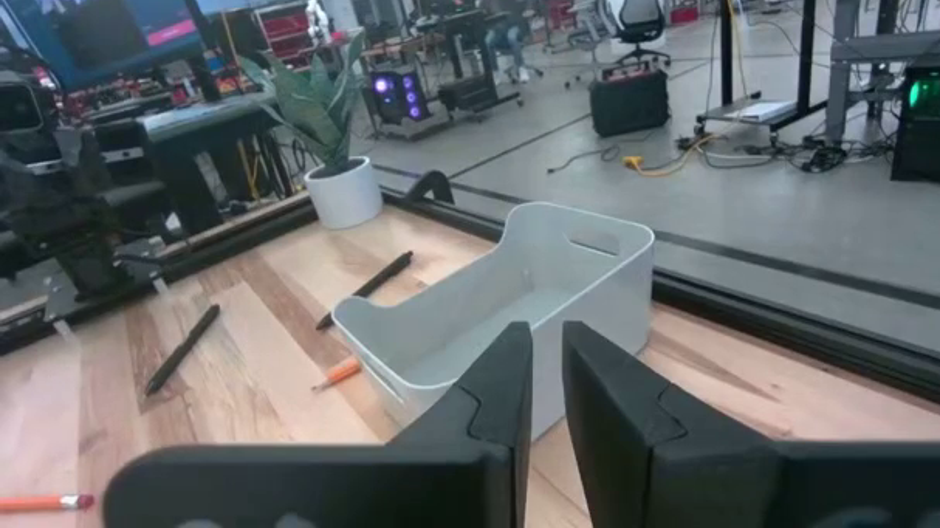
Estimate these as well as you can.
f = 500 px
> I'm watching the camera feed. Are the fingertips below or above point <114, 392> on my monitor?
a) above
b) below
a
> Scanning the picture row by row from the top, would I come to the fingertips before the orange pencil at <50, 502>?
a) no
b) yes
b
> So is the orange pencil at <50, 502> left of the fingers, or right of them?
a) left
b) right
a
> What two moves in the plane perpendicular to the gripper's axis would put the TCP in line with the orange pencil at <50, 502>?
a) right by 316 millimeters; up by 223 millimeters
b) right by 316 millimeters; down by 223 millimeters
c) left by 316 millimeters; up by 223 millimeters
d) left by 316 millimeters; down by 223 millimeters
d
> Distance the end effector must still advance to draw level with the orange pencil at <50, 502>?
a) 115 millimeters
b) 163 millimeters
b
